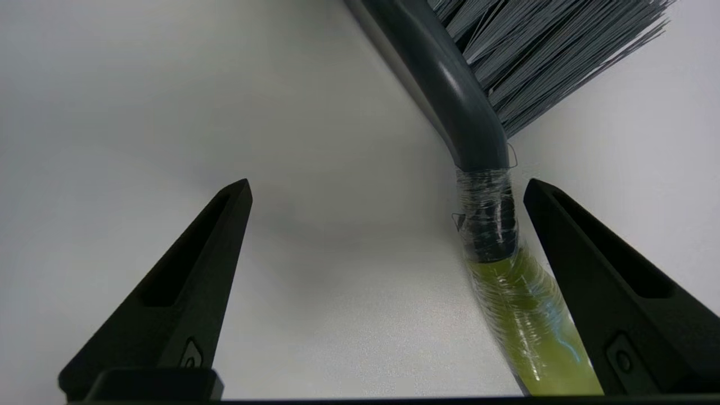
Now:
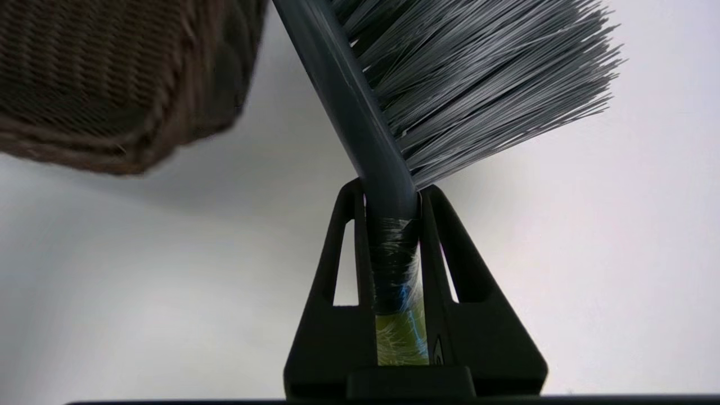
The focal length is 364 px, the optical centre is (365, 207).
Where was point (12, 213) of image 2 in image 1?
out of view
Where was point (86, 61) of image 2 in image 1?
out of view
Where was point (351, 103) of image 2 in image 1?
moved
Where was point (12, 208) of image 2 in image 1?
out of view
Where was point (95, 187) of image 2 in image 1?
out of view
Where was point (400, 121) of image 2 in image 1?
moved
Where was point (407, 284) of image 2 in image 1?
moved
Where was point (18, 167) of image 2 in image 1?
out of view
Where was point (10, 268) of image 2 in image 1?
out of view
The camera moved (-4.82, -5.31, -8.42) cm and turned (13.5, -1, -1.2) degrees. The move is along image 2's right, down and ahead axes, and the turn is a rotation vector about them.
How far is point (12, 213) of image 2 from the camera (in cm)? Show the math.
Same point in image 1: out of view, so can't triangulate
Depth by eye: about 27.2 cm
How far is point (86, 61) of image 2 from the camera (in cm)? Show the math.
Same point in image 1: out of view, so can't triangulate
Depth by eye: about 26.4 cm
